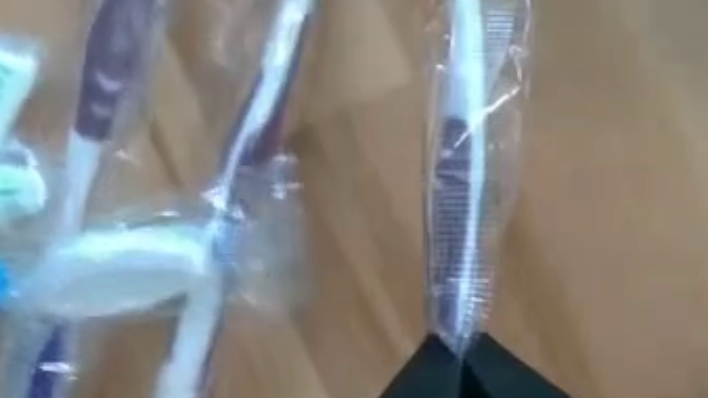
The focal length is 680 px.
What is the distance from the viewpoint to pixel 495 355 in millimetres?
92

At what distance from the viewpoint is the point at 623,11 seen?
5.08 inches

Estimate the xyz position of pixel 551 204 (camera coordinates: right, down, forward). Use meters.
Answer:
(0.038, 0.001, 0.127)

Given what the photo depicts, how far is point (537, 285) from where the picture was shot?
0.126 meters

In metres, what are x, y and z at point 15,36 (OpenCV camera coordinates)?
(-0.070, -0.033, 0.147)

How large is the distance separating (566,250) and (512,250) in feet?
0.034

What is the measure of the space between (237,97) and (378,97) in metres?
0.028

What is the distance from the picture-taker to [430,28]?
0.439 feet

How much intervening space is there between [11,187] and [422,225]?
8.0 cm

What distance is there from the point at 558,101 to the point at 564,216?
2.2 centimetres

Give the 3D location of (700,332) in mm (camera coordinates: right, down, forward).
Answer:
(65, 25, 121)

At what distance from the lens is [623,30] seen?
129 mm

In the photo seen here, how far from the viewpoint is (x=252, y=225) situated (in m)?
0.135

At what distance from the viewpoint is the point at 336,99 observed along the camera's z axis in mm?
136

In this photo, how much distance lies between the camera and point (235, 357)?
13.4 cm

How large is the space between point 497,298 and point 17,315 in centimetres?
9.5

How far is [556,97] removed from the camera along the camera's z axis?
0.129 meters

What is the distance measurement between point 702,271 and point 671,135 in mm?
26
